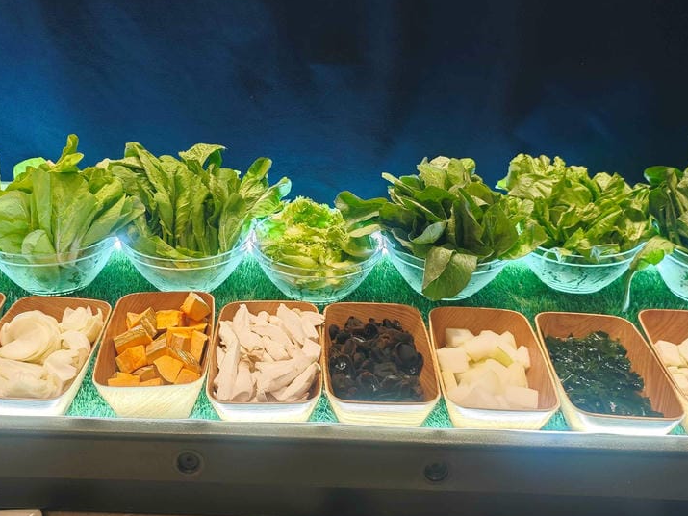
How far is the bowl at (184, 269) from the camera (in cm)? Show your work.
Edges: (122, 250), (248, 246)
Real span ≈ 22.7 cm
Apparent span = √((248 − 122)² + (250 − 246)²) = 126 px
Focal length ≈ 770 px
Depth = focal length × real span ÷ apparent span = 770 × 22.7 ÷ 126 = 138.7 cm
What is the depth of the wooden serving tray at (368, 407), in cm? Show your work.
Edges: (382, 302), (382, 426)
Real span ≈ 18.3 cm
Apparent span = 426 − 302 = 124 px
Depth = focal length × real span ÷ apparent span = 770 × 18.3 ÷ 124 = 113.6 cm
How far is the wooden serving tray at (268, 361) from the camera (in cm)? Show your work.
Edges: (264, 300), (263, 422)
Real span ≈ 17.5 cm
Apparent span = √((264 − 263)² + (422 − 300)²) = 122 px
Depth = focal length × real span ÷ apparent span = 770 × 17.5 ÷ 122 = 110.5 cm
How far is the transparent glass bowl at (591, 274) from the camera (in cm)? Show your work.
Edges: (524, 259), (635, 255)
Real span ≈ 20.3 cm
Apparent span = √((635 − 524)² + (259 − 255)²) = 111 px
Depth = focal length × real span ÷ apparent span = 770 × 20.3 ÷ 111 = 140.8 cm
